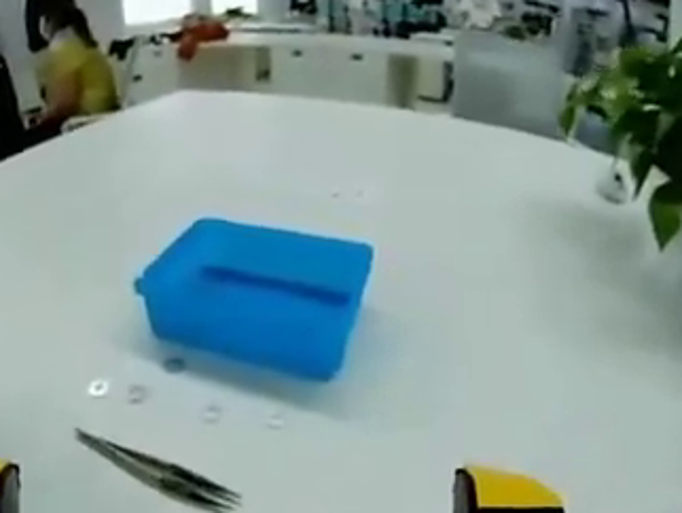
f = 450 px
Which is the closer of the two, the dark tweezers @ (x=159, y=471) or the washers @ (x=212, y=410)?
dark tweezers
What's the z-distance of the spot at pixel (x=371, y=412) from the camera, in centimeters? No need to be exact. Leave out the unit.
30
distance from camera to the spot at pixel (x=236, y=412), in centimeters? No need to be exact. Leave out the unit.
29
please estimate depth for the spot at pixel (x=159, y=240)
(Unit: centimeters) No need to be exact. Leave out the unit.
47
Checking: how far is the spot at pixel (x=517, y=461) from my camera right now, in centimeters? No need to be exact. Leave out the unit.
27
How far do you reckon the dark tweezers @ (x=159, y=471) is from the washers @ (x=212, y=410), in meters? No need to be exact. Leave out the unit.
0.06
